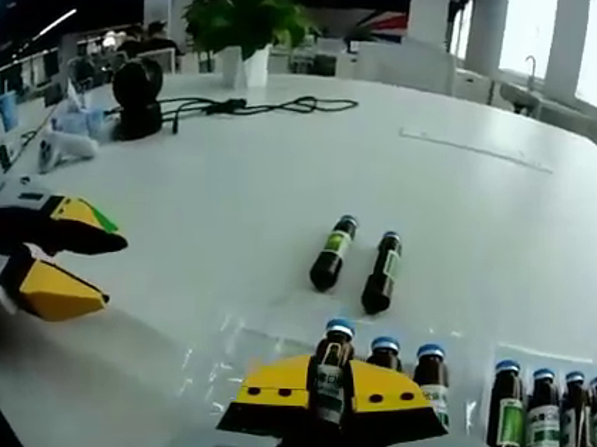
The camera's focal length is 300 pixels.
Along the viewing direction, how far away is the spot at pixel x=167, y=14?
4107 mm

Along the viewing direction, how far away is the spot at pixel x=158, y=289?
190 mm

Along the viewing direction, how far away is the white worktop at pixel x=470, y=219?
259 mm

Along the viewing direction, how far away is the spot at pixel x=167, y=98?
736 mm

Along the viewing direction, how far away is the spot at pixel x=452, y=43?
4536 mm

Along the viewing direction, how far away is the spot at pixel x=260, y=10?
631 mm

